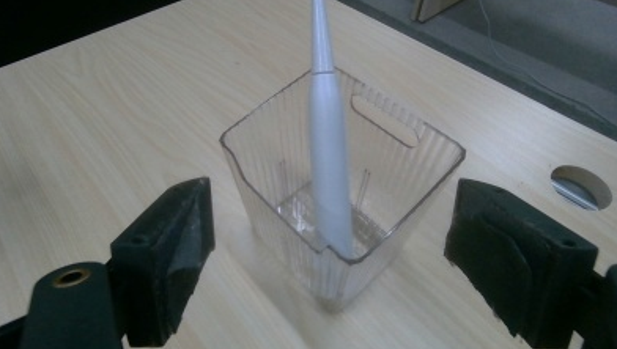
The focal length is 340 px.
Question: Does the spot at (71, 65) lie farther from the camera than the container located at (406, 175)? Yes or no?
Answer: yes

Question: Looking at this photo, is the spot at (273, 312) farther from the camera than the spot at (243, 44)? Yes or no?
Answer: no

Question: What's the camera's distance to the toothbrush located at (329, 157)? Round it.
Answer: 22 centimeters

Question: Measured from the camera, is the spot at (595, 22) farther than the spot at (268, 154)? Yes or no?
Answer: yes

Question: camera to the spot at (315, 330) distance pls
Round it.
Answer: 24 centimeters

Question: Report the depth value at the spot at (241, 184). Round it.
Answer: 21 centimeters

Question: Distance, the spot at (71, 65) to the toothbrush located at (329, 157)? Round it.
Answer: 38 centimeters

